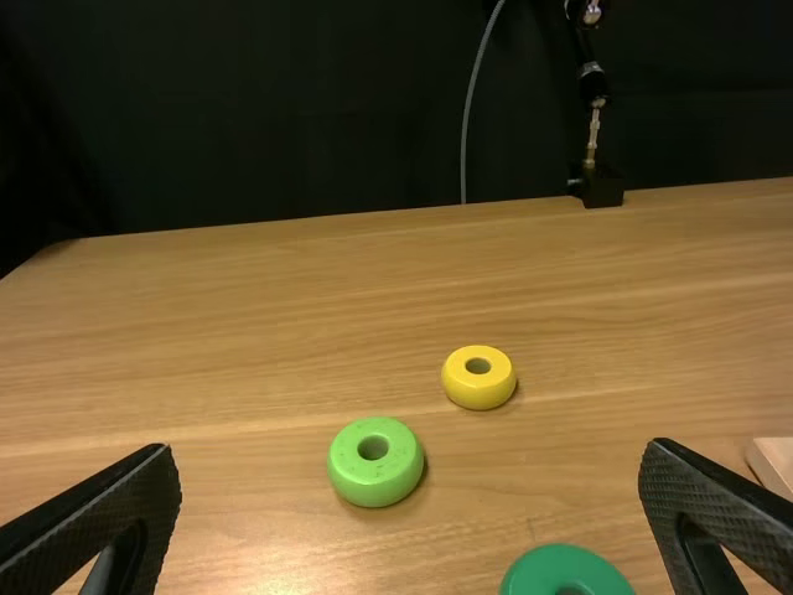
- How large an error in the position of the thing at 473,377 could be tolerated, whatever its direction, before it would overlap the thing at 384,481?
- About 4cm.
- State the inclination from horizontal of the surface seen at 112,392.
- About 0 degrees.
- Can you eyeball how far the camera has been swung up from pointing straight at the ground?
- About 58 degrees.
